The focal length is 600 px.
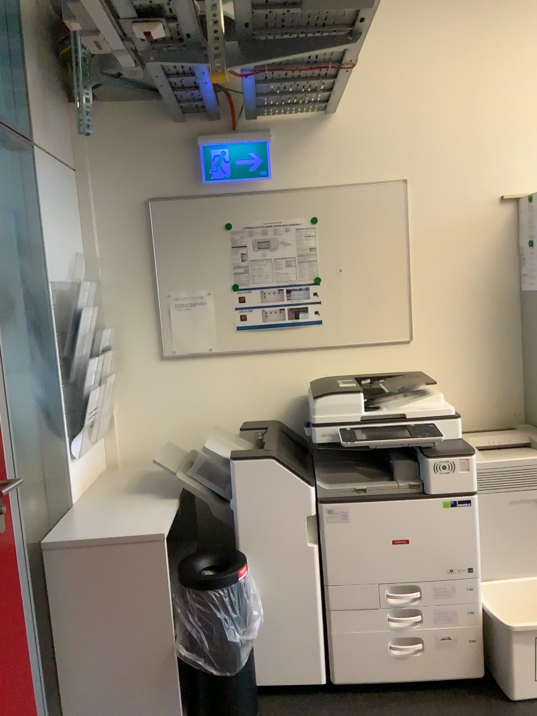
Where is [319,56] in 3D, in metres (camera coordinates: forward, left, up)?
(1.97, -0.17, 0.97)

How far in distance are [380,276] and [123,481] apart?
1499 mm

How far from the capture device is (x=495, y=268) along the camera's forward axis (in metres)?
2.81

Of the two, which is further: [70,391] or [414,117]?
[414,117]

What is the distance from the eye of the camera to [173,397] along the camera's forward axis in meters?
2.88

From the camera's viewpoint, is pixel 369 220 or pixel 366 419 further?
pixel 369 220

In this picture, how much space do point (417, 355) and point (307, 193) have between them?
0.93 metres

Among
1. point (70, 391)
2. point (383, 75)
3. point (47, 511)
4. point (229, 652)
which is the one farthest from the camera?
point (383, 75)

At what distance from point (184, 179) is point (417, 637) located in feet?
7.13

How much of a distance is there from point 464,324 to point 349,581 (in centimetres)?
132

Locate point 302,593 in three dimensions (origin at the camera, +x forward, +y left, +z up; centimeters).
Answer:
(226, -13, -92)

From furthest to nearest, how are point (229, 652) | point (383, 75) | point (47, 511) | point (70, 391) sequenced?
point (383, 75), point (70, 391), point (47, 511), point (229, 652)

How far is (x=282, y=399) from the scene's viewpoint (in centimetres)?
288

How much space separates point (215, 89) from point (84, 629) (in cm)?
203

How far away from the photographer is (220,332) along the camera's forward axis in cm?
283

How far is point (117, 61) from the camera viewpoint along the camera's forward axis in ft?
6.26

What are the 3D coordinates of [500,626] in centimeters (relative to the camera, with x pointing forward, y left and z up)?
(219, -86, -102)

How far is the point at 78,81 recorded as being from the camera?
2.41m

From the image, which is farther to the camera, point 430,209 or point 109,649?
point 430,209

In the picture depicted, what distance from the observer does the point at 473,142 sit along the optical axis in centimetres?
275

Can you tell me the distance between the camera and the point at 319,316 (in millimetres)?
2822

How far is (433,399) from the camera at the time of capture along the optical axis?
2506mm

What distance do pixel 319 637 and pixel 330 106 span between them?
2.17 metres
